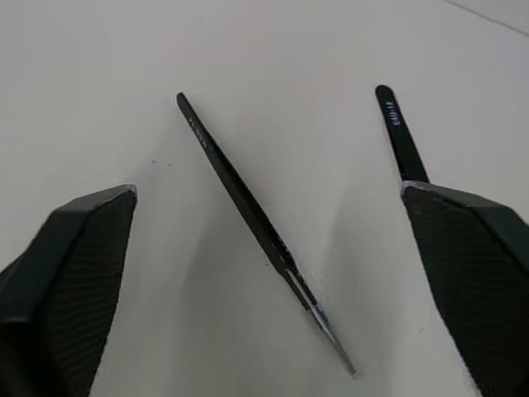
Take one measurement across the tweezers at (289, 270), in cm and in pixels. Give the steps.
True size ≈ 10.7 cm
Edges: (176, 95), (355, 373)
Size in pixels = √((355 − 176)² + (373 − 95)²) = 331 px
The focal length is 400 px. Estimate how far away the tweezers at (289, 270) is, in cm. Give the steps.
Depth = focal length × true size ÷ size in pixels = 400 × 10.7 ÷ 331 = 12.9 cm
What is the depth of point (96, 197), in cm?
8.5
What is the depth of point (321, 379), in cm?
10.9
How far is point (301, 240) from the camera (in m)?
0.13
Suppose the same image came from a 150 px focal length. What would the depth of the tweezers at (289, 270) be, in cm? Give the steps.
Depth = focal length × true size ÷ size in pixels = 150 × 10.7 ÷ 331 = 4.8 cm
